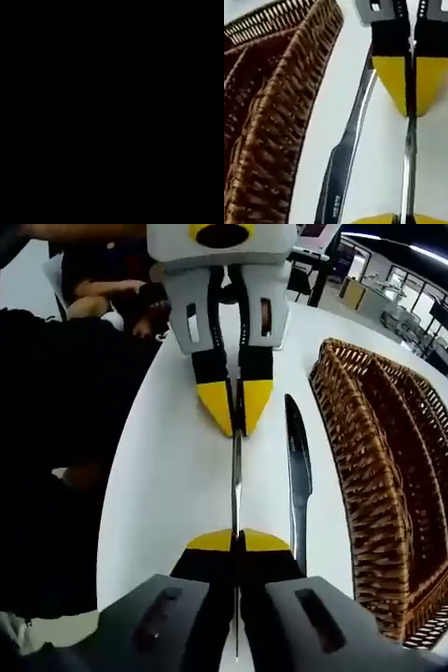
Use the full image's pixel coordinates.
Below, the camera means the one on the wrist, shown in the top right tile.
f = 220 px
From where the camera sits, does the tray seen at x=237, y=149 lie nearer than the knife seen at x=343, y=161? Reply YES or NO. NO
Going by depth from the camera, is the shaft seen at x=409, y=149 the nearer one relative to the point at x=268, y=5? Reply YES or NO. YES
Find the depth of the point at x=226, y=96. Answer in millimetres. about 209 mm
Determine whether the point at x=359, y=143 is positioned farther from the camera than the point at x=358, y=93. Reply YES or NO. NO
